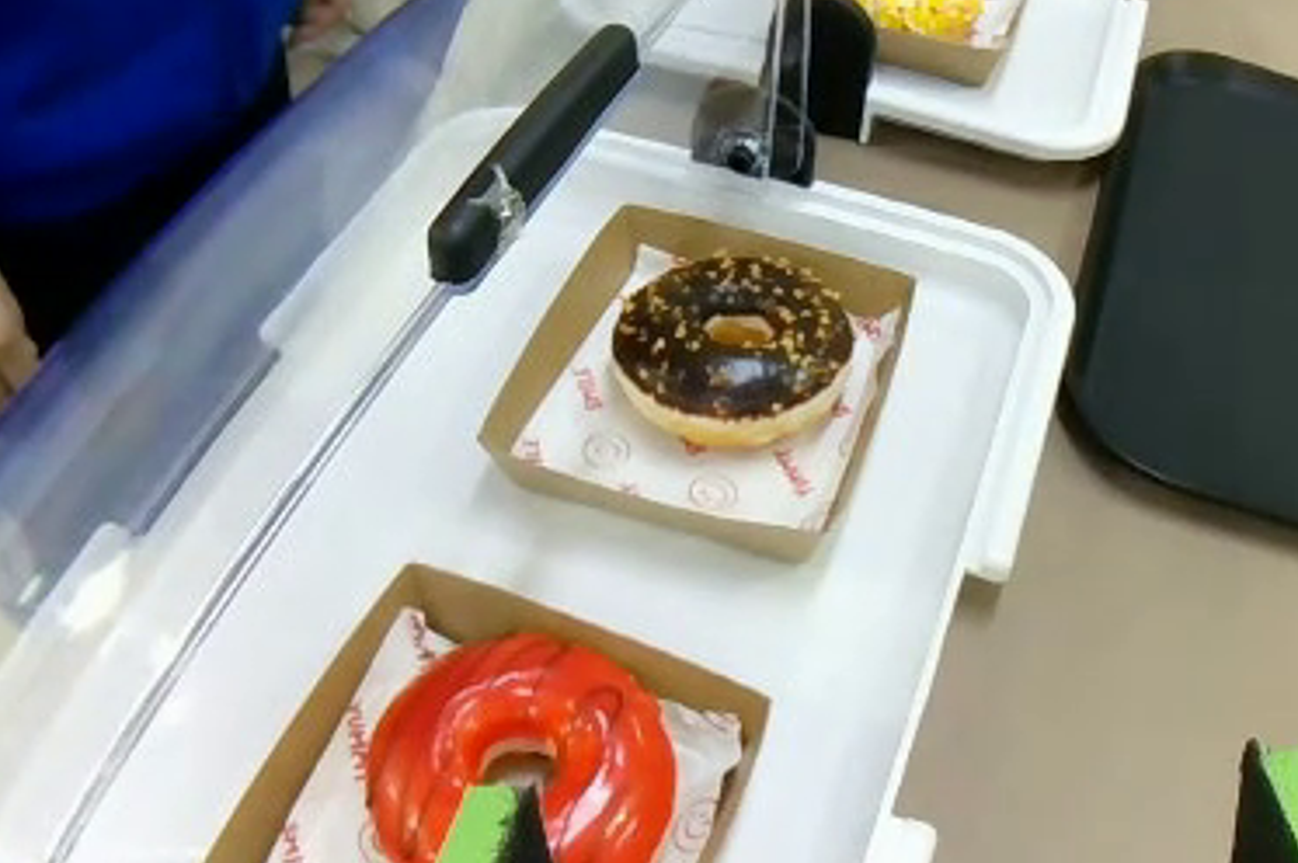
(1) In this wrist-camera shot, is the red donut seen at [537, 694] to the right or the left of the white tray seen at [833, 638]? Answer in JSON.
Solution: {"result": "left"}
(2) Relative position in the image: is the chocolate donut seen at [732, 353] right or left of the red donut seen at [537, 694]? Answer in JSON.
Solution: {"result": "right"}
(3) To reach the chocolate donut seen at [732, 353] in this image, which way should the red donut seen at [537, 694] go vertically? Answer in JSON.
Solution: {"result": "up"}
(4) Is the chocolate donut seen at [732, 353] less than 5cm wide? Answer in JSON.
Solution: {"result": false}
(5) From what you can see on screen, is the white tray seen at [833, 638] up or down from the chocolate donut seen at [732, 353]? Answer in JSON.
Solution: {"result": "down"}
